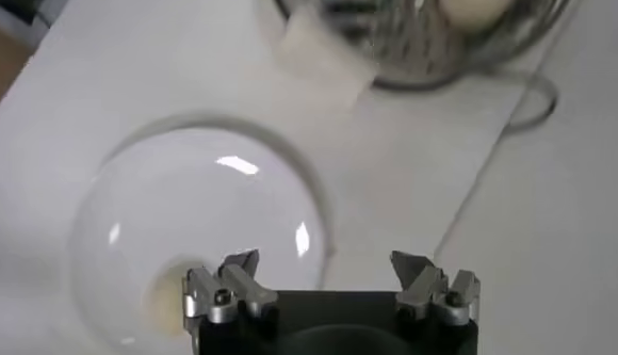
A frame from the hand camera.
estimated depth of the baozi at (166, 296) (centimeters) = 44.1
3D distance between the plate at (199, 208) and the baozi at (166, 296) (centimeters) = 11.9
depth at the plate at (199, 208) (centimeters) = 44.5
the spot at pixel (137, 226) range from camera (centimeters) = 43.1
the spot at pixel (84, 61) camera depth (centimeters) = 41.3
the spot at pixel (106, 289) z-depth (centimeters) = 42.8
